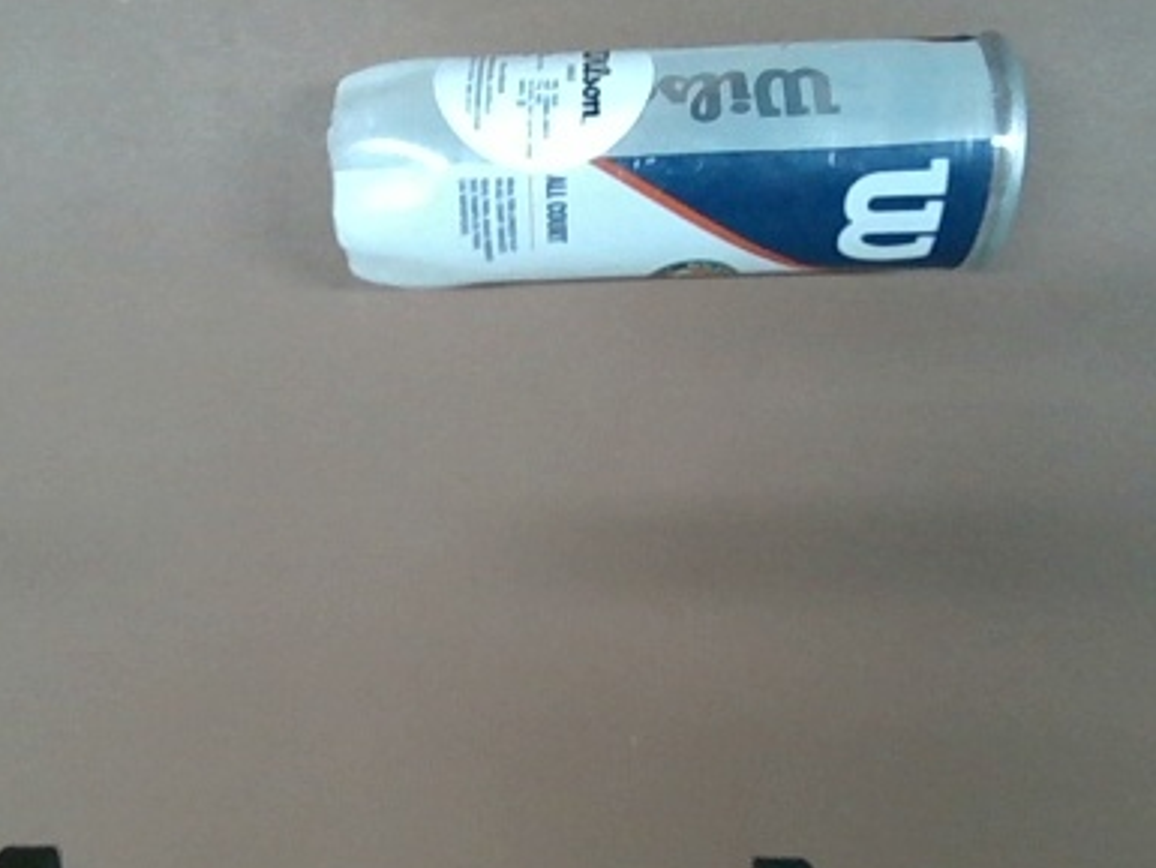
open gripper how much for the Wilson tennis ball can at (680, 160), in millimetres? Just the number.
71
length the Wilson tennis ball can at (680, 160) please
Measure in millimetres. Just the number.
214
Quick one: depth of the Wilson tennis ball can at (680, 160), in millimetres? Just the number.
358
